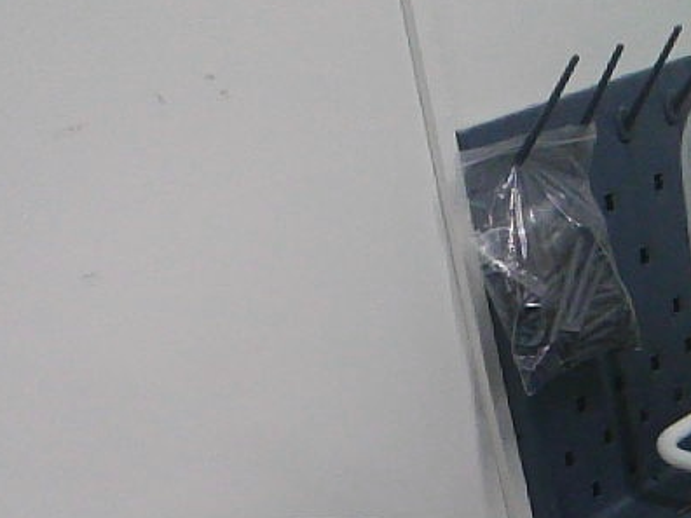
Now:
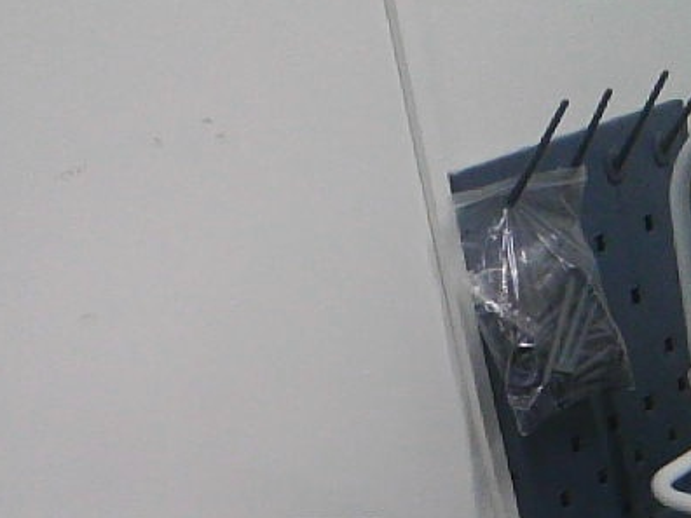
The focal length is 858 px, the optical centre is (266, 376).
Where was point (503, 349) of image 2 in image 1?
[509, 309]
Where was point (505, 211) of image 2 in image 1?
[513, 170]
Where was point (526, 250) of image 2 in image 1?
[533, 209]
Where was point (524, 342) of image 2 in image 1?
[531, 302]
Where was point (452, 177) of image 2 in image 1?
[460, 134]
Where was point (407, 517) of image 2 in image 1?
[410, 481]
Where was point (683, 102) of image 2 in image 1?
out of view
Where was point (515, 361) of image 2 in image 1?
[522, 321]
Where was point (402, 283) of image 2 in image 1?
[408, 243]
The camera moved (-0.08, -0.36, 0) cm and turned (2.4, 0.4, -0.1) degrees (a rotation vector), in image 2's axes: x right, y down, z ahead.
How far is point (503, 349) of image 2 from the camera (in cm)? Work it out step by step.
Same point in image 1: (509, 309)
Lens distortion: small
Without the rotation = (509, 309) rotated by (-2.4, -0.4, 0.1) degrees = (502, 346)
Disparity in y = 346 - 349 = -3 px, too small to triangulate
Depth ≈ 93.0 cm
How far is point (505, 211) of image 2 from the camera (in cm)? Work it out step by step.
Same point in image 1: (513, 170)
Lens distortion: small
Without the rotation = (513, 170) rotated by (-2.4, -0.4, 0.1) degrees = (505, 208)
Disparity in y = 208 - 211 = -3 px, too small to triangulate
Depth ≈ 95.0 cm
